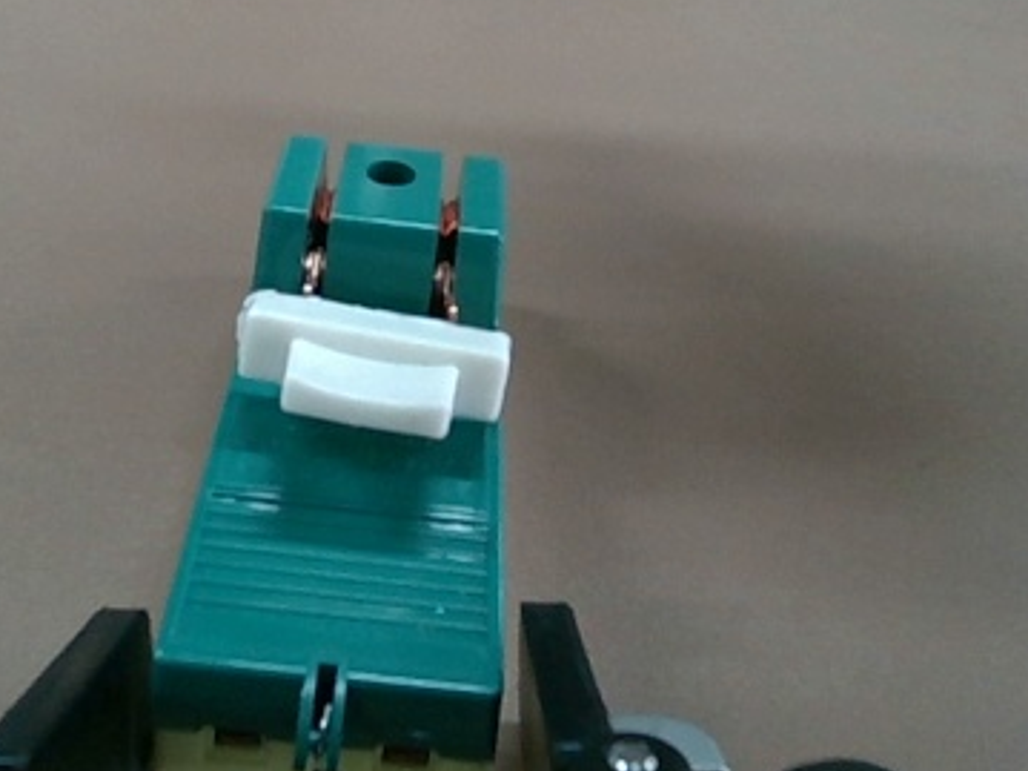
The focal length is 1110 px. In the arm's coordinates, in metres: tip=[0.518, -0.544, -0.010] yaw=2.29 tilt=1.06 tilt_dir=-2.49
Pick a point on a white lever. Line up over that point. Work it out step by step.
White lever: at (370, 371)
Spot straight below the gripper: (334, 661)
Gap right in the picture ≈ 0.001 m
Gap up in the picture ≈ 0.011 m
Picture right, in the arm's axes = (cos(yaw), sin(yaw)) = (cos(2.29), sin(2.29)) = (-0.659, 0.752)
Picture up, in the arm's axes = (-sin(yaw), cos(yaw)) = (-0.752, -0.659)
Move = gap right * picture right + gap up * picture up = 0.001 * (-0.659, 0.752) + 0.011 * (-0.752, -0.659) = (-0.009, -0.006) m
Target = tip + move = (0.518, -0.544) + (-0.009, -0.006) = (0.509, -0.550) m
Length of the move = sqrt((-0.009)^2 + (-0.006)^2) = 0.011 m
Lined up before moving (within 0.02 m)? 0.011 < 0.02, so yes
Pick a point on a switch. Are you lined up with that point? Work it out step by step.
Switch: at (353, 534)
Spot straight below the gripper: (334, 661)
Gap right in the picture ≈ 0.001 m
Gap up in the picture ≈ -0.001 m
Picture right, in the arm's axes = (cos(yaw), sin(yaw)) = (cos(2.29), sin(2.29)) = (-0.659, 0.752)
Picture up, in the arm's axes = (-sin(yaw), cos(yaw)) = (-0.752, -0.659)
Move = gap right * picture right + gap up * picture up = 0.001 * (-0.659, 0.752) + (-0.001) * (-0.752, -0.659) = (0.000, 0.001) m
Target = tip + move = (0.518, -0.544) + (0.000, 0.001) = (0.518, -0.543) m
Length of the move = sqrt(0.000^2 + 0.001^2) = 0.001 m
Lined up (within 0.02 m)? 0.001 < 0.02, so yes
